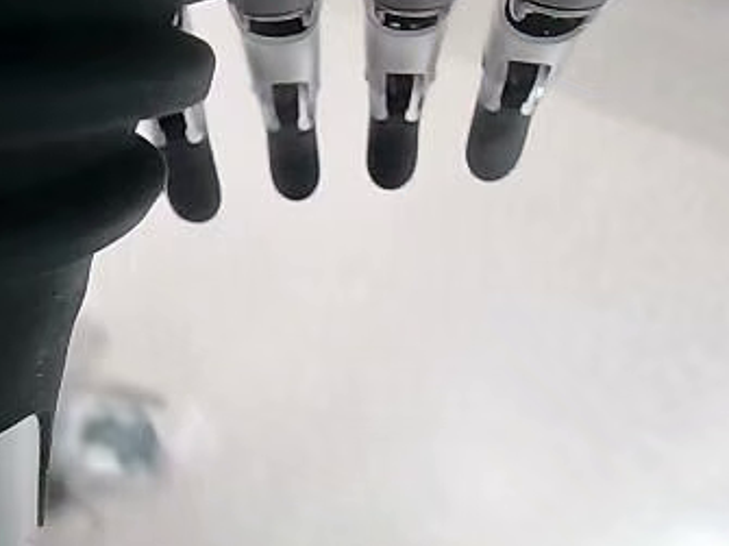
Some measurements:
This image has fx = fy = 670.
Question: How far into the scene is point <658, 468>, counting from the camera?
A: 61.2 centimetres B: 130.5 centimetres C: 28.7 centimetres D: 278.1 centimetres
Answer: A

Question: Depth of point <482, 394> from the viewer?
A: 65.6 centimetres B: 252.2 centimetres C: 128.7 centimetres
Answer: A

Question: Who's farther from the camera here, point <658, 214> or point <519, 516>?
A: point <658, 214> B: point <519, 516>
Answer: A

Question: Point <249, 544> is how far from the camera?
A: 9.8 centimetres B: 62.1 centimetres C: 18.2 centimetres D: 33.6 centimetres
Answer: B

